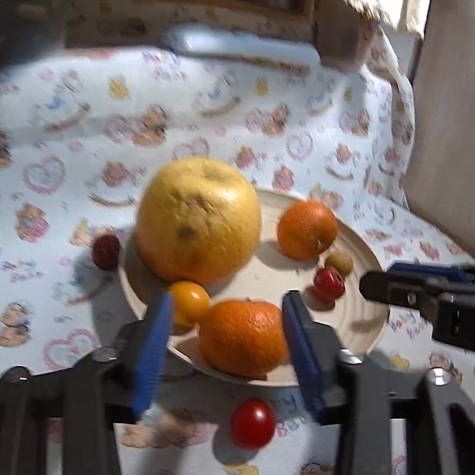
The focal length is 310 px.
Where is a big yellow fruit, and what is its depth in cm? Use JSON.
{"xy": [199, 216], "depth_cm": 17.4}
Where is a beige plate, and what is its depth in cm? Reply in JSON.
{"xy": [269, 275], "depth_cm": 22.9}
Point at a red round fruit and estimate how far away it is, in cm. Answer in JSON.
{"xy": [252, 420], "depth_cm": 11.8}
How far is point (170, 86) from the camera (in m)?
0.229
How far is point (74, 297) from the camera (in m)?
0.194
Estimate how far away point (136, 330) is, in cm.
8.6
